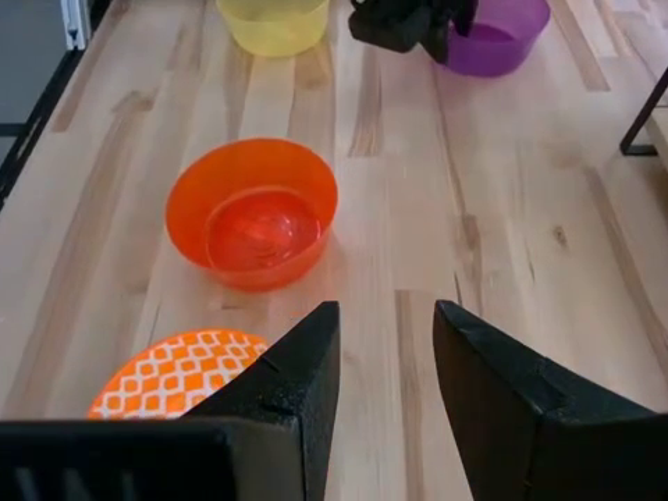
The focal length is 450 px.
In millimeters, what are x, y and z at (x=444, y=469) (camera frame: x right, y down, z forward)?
(62, 124, 251)

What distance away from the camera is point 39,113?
0.45 m

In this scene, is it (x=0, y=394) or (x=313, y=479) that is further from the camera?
(x=0, y=394)

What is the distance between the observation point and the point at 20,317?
1.052 feet

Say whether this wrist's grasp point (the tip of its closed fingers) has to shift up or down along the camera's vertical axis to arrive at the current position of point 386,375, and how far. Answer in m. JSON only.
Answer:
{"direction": "down", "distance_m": 0.059}

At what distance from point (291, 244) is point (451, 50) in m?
0.25

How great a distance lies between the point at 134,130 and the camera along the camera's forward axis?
42.3 centimetres

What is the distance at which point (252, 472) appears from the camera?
0.04 metres

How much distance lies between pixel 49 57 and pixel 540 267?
0.55m

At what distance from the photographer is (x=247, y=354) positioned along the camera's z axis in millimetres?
255

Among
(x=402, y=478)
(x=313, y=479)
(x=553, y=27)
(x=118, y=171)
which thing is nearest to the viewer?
(x=313, y=479)

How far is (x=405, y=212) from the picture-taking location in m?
0.35

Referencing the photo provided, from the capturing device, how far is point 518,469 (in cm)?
6.5

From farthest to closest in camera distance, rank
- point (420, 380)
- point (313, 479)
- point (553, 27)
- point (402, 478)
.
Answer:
point (553, 27)
point (420, 380)
point (402, 478)
point (313, 479)

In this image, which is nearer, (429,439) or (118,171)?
(429,439)

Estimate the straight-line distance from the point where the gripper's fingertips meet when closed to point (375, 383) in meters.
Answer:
0.18

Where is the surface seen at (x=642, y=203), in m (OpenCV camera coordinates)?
(0.242, -0.037, 0.342)

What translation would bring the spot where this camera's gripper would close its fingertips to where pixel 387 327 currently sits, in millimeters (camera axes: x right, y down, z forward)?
(20, 32, 192)

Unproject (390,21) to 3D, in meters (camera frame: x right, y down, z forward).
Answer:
(0.038, -0.153, 0.301)

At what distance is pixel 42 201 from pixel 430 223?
0.32m

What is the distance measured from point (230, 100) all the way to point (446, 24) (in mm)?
210

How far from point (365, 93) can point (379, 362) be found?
0.27 meters

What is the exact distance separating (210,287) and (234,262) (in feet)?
0.08

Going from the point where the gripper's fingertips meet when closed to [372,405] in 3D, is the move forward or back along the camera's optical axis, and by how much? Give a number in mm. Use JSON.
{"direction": "forward", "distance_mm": 164}

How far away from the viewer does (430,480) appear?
0.814 ft

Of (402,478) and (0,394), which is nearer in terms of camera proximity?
(402,478)

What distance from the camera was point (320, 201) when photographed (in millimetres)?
341
